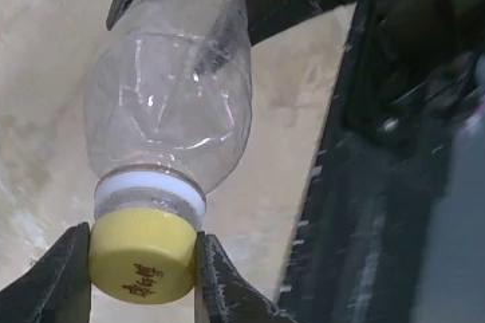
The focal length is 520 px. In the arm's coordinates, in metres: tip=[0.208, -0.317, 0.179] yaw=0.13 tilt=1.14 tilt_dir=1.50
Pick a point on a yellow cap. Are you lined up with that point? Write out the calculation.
Yellow cap: pixel (142, 248)
Spot straight below the gripper: (141, 239)
Error right in the picture ≈ -0.008 m
Error up in the picture ≈ -0.004 m
Picture right, in the arm's axes = (cos(yaw), sin(yaw)) = (cos(0.13), sin(0.13)) = (0.992, 0.130)
Picture up, in the arm's axes = (-sin(yaw), cos(yaw)) = (-0.130, 0.992)
Move = error right * picture right + error up * picture up = -0.008 * (0.992, 0.130) + (-0.004) * (-0.130, 0.992) = (-0.007, -0.005) m
Goal = tip + move = (0.208, -0.317) + (-0.007, -0.005) = (0.201, -0.322) m
Distance to move = sqrt((-0.007)^2 + (-0.005)^2) = 0.009 m
Lined up (within 0.02 m)? 0.009 < 0.02, so yes
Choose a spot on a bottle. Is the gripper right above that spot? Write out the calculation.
Bottle: pixel (169, 85)
Spot straight below the gripper: (141, 239)
Error right in the picture ≈ 0.005 m
Error up in the picture ≈ 0.044 m
Picture right, in the arm's axes = (cos(yaw), sin(yaw)) = (cos(0.13), sin(0.13)) = (0.992, 0.130)
Picture up, in the arm's axes = (-sin(yaw), cos(yaw)) = (-0.130, 0.992)
Move = error right * picture right + error up * picture up = 0.005 * (0.992, 0.130) + 0.044 * (-0.130, 0.992) = (-0.001, 0.044) m
Goal = tip + move = (0.208, -0.317) + (-0.001, 0.044) = (0.207, -0.273) m
Distance to move = sqrt((-0.001)^2 + 0.044^2) = 0.044 m
Lined up (within 0.02 m)? 0.044 >= 0.02, so no
